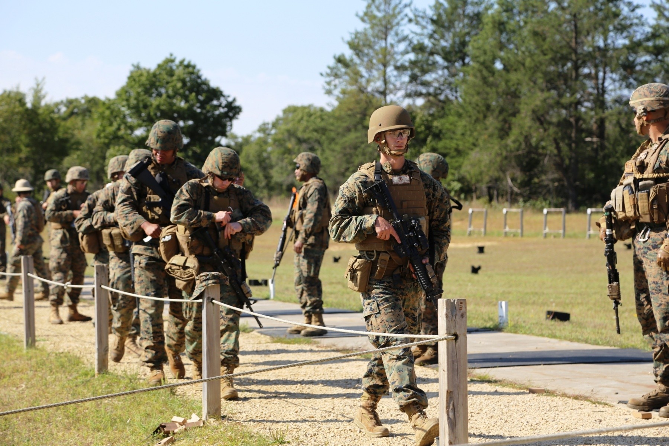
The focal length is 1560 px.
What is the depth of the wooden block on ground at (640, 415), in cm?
1198.4
